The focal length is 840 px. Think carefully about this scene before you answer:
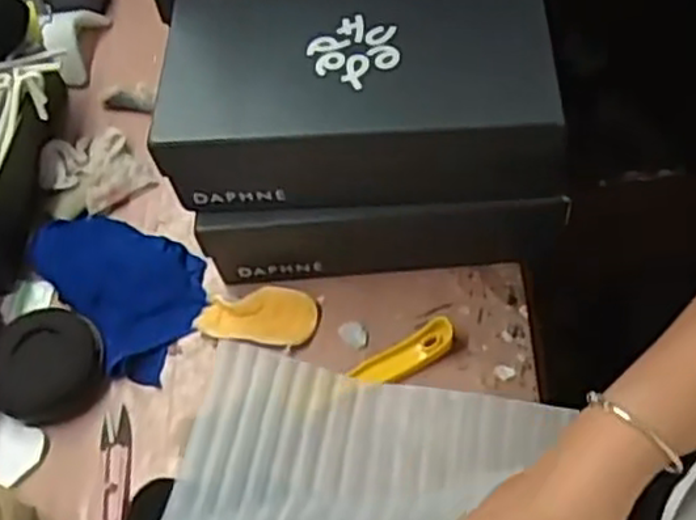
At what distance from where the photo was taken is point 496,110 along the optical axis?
1.908 ft

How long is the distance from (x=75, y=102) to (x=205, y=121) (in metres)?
0.327

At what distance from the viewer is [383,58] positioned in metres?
0.616

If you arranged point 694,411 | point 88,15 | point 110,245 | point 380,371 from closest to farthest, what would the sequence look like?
point 694,411 < point 380,371 < point 110,245 < point 88,15

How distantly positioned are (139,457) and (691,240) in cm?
85.1

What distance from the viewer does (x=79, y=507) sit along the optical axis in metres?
0.665

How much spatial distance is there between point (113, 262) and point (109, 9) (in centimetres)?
37.4

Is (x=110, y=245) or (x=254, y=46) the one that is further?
(x=110, y=245)

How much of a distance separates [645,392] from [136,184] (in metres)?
0.540

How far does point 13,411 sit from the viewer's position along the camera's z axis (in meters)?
0.686

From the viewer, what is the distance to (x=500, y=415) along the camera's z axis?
0.612 metres

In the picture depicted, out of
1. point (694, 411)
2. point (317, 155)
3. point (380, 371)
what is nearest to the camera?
point (694, 411)

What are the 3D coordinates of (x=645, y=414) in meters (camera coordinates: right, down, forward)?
(0.144, 0.074, 0.407)

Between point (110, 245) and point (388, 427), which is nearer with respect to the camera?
point (388, 427)

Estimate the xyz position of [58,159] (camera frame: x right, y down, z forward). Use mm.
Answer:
(-277, -98, 802)

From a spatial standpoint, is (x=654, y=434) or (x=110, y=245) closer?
(x=654, y=434)

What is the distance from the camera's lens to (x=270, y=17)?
0.644m

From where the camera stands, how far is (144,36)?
0.982 m

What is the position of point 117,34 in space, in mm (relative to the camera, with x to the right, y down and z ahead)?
(-275, -270, 988)

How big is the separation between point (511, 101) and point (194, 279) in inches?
12.79

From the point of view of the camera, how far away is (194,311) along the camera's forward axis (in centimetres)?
73.3

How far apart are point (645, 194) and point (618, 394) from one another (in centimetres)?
77.2

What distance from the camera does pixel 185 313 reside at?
0.730 metres
